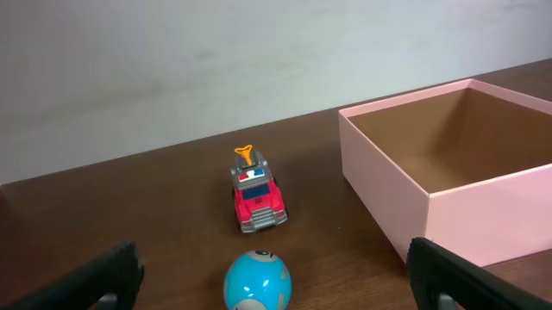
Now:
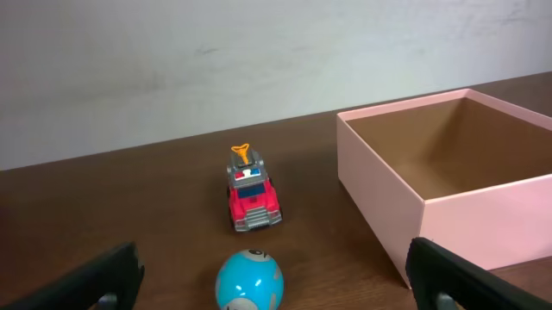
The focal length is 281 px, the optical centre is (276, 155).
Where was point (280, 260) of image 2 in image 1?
[287, 260]
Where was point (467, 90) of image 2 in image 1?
[470, 81]
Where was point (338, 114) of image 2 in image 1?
[340, 111]
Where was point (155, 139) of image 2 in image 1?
[159, 145]
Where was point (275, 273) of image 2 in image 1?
[282, 273]
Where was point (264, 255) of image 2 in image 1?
[270, 255]
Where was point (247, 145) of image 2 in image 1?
[250, 147]
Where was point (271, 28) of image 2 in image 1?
[269, 29]
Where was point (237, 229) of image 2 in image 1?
[243, 230]
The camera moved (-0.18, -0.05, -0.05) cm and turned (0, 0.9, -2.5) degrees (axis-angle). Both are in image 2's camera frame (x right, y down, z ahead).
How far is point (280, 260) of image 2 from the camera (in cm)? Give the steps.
Match in image 1: (287, 260)
Lens distortion: small
Corrected for the turn = (287, 260) rotated by (0, -0.9, 2.5) degrees = (278, 260)
Shift in x = 278 - 280 = -2 px, too small to triangulate
Depth ≈ 30.6 cm
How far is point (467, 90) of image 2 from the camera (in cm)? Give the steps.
Match in image 1: (470, 81)
Lens distortion: small
Corrected for the turn = (470, 81) rotated by (0, -0.9, 2.5) degrees = (467, 90)
Shift in x = 467 - 467 = 0 px, too small to triangulate
Depth ≈ 37.4 cm
